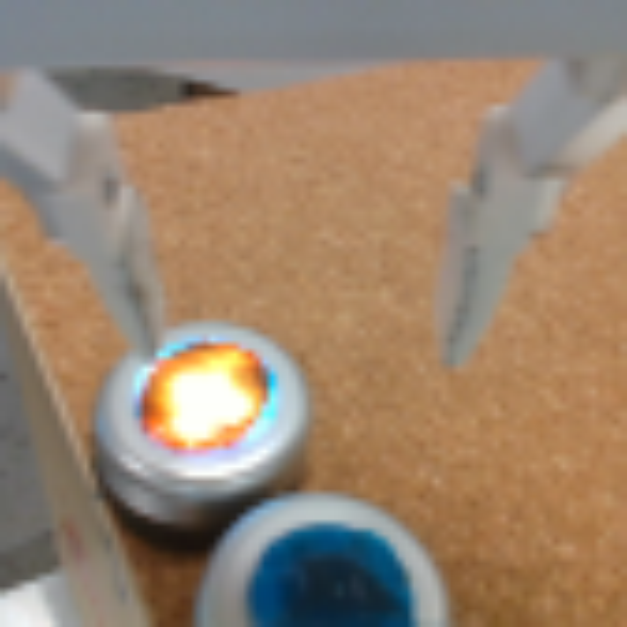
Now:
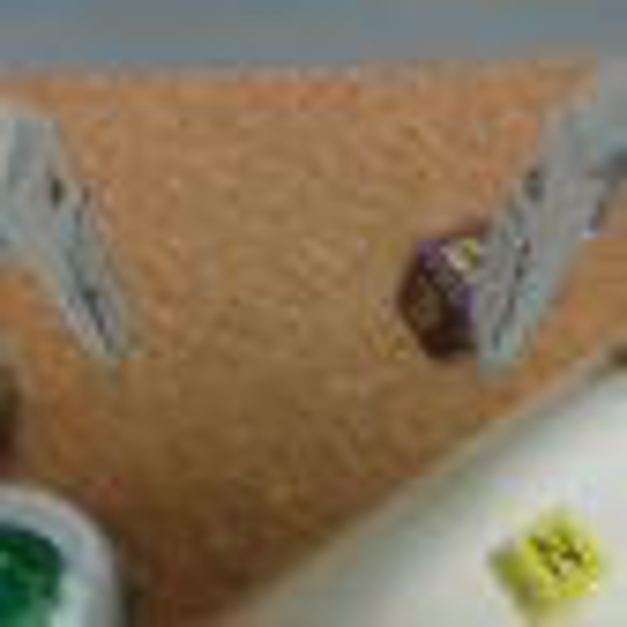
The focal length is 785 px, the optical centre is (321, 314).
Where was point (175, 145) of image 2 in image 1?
[541, 354]
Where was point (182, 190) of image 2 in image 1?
[558, 404]
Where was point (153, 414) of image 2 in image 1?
out of view
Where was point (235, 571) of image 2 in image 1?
out of view
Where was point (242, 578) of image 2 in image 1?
out of view
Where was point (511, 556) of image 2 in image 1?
out of view
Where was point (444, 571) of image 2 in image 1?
out of view
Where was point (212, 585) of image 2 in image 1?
out of view
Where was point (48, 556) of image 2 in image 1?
out of view
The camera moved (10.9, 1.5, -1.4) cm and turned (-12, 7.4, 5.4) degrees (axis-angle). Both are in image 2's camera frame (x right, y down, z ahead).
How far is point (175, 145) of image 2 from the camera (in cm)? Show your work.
In image 1: (541, 354)
Lens distortion: small
Without the rotation = (541, 354) rotated by (12, -7.4, -5.4) degrees = (432, 174)
Disparity in x = 432 - 175 = 257 px
Pixels from centre = 432 - 321 = 111 px
Depth = (focal length * move right - pixels from centre * move ahead) / disparity = (785 * 10.9 - 111 * (-1.4)) / 257 = (8556.5 - (-155.4)) / 257 = 8711.9 / 257 = 33.9 cm
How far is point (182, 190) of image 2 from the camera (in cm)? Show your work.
In image 1: (558, 404)
Lens distortion: small
Without the rotation = (558, 404) rotated by (12, -7.4, -5.4) degrees = (450, 221)
Disparity in x = 450 - 182 = 268 px
Pixels from centre = 450 - 321 = 129 px
Depth = (focal length * move right - pixels from centre * move ahead) / disparity = (785 * 10.9 - 129 * (-1.4)) / 268 = (8556.5 - (-180.6)) / 268 = 8737.1 / 268 = 32.6 cm
